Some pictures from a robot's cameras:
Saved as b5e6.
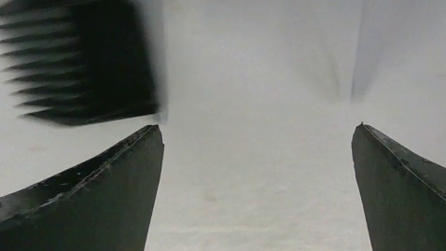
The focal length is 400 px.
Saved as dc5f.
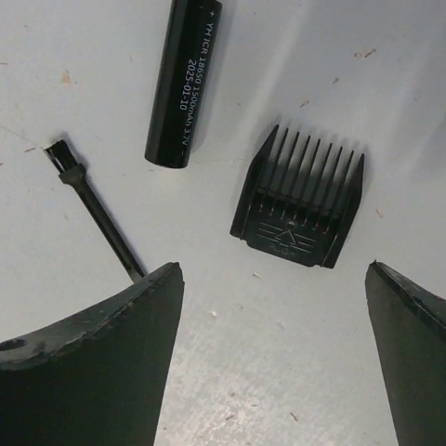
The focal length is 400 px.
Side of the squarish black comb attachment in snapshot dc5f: right.
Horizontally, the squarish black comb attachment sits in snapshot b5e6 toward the left.
